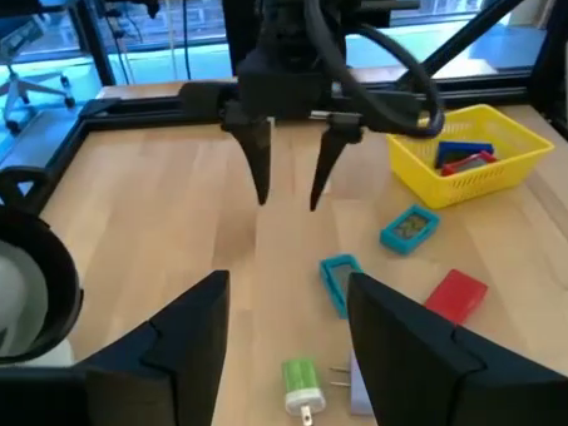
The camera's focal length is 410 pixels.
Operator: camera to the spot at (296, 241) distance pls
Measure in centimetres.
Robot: 45.9 cm
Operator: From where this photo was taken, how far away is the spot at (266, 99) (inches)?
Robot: 11.0 in
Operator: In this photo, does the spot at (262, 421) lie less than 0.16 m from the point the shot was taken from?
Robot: nope
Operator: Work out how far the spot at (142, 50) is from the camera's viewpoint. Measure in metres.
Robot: 2.740 m
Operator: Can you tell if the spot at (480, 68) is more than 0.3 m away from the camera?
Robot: yep
